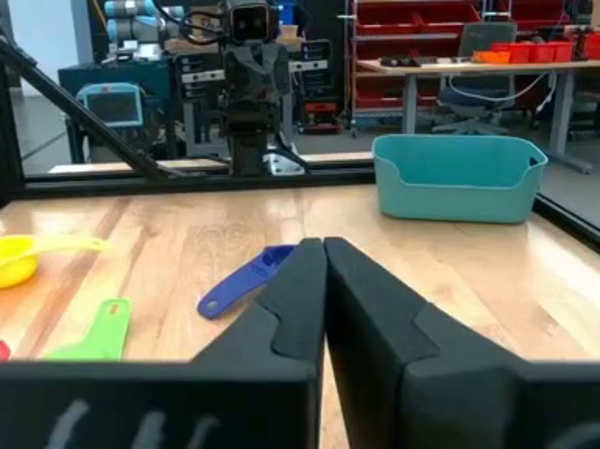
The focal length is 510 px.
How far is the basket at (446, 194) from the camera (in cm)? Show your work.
Physical size ≈ 18.4 cm
Edge pixels: (375, 177), (539, 180)
Apparent size = √((539 − 375)² + (180 − 177)²) = 164 px
Depth = focal length × physical size ÷ apparent size = 510 × 18.4 ÷ 164 = 57.2 cm
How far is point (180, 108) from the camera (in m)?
2.983
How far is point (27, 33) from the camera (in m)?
4.836
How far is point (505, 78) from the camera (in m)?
3.589
